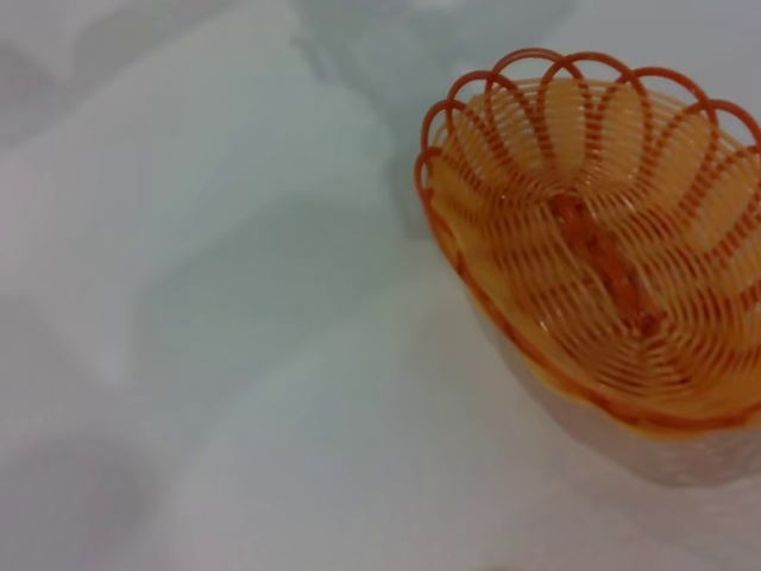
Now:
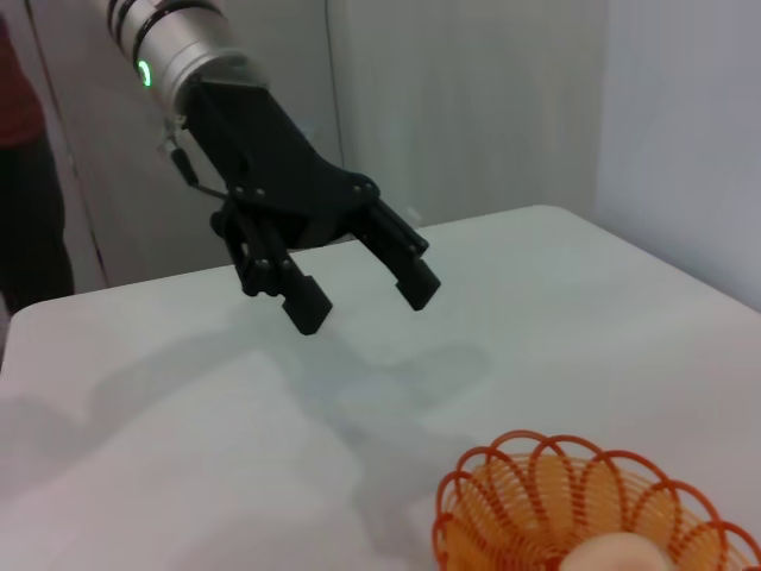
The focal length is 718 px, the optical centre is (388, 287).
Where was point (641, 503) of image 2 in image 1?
[669, 130]
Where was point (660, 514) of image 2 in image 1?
[691, 141]
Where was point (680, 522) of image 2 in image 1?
[715, 149]
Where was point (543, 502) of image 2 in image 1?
[552, 137]
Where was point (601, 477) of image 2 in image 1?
[624, 102]
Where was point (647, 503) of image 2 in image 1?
[677, 130]
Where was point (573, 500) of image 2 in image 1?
[588, 132]
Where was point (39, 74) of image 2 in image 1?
out of view
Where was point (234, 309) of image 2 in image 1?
out of view
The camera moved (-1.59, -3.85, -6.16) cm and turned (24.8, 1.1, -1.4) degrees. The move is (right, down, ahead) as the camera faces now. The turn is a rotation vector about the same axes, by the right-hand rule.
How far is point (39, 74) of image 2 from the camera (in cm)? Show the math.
Same point in image 1: out of view, so can't triangulate
Depth ≈ 177.8 cm
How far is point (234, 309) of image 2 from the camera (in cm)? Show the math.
Same point in image 1: out of view, so can't triangulate
Depth ≈ 67.4 cm
